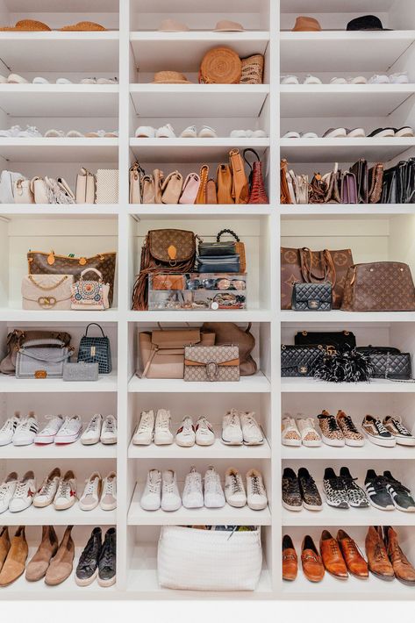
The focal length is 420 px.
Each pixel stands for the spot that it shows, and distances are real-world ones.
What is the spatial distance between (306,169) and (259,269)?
639 mm

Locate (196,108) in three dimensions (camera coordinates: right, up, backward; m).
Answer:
(-0.06, 1.10, -2.28)

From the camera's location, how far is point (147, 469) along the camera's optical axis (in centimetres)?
244

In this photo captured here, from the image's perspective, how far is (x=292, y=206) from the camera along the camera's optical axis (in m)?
2.05

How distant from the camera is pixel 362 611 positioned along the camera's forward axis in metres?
1.95

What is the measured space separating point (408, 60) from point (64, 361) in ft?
7.76

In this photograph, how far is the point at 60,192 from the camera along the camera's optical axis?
6.99 feet

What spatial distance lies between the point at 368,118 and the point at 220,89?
94 cm

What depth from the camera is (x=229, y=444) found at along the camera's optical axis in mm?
2090

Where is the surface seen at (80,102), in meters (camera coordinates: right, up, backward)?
(-0.67, 1.10, -2.20)

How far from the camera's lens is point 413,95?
7.05 ft

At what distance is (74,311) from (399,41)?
2110 millimetres

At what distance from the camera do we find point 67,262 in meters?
2.23

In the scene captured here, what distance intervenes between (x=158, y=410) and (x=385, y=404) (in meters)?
1.32

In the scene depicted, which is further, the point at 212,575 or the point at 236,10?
the point at 236,10

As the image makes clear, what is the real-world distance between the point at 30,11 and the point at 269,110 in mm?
1557

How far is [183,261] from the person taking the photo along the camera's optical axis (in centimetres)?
218

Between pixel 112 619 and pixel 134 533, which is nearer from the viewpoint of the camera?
pixel 112 619

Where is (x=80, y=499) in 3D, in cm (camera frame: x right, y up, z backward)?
(-65, -97, -216)

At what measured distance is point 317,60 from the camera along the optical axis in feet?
7.43
